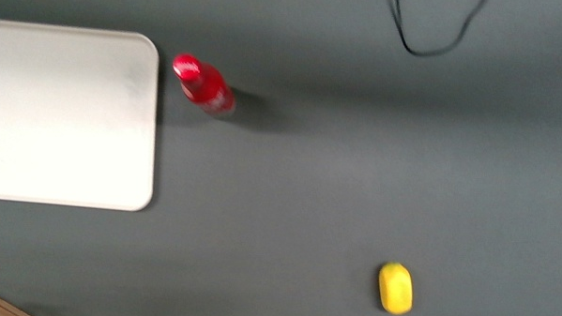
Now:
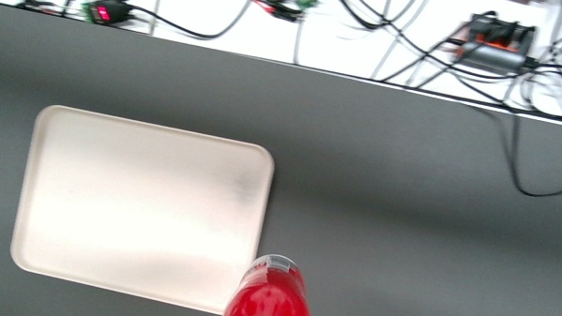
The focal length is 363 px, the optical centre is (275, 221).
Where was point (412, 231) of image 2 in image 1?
[306, 104]
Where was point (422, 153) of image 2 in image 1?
[307, 22]
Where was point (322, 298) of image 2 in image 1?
[227, 182]
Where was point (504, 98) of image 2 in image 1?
out of view
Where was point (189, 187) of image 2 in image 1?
[79, 87]
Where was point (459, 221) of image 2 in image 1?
[351, 89]
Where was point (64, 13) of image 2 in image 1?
out of view
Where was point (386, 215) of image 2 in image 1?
[278, 91]
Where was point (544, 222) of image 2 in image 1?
[435, 79]
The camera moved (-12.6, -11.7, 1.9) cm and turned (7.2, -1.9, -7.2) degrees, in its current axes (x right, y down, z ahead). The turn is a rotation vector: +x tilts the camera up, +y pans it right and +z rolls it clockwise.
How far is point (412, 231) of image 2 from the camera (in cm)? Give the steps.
In image 1: (306, 104)
Lens distortion: small
Without the rotation = (306, 104) rotated by (-7.2, 1.9, 7.2) degrees = (328, 158)
Parallax in x = 328 − 412 = -84 px
Pixels from centre = 328 − 275 = 53 px
Depth = (focal length × move right − pixels from centre × move ahead) ÷ parallax = (363 × (-12.6) − 53 × 1.9) ÷ (-84) = (-4573.8 − 100.7) ÷ (-84) = -4674.5 ÷ (-84) = 55.6 cm
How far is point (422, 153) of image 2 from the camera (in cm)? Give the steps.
In image 1: (307, 22)
Lens distortion: small
Without the rotation = (307, 22) rotated by (-7.2, 1.9, 7.2) degrees = (338, 83)
Parallax in x = 338 − 422 = -84 px
Pixels from centre = 338 − 275 = 63 px
Depth = (focal length × move right − pixels from centre × move ahead) ÷ parallax = (363 × (-12.6) − 63 × 1.9) ÷ (-84) = (-4573.8 − 119.7) ÷ (-84) = -4693.5 ÷ (-84) = 55.9 cm
